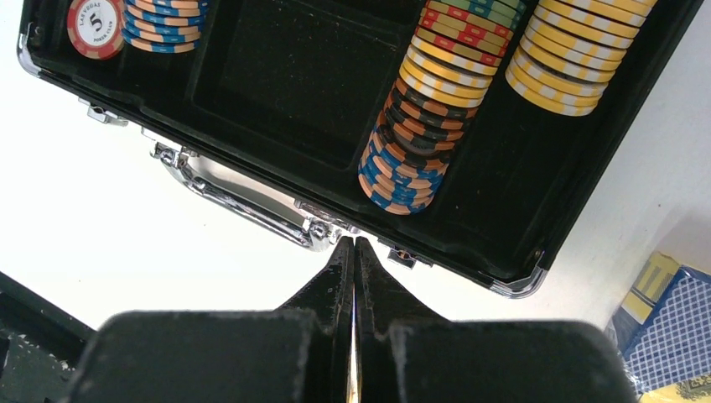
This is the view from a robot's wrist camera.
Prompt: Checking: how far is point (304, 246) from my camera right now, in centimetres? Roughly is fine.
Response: 21 centimetres

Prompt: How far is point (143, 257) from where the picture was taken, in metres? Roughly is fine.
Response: 0.25 metres

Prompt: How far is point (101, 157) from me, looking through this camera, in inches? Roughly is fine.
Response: 10 inches

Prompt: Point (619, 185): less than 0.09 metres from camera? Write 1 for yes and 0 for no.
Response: 0

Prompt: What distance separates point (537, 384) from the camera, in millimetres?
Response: 30 millimetres

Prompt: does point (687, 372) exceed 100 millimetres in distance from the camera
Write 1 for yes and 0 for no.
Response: 1

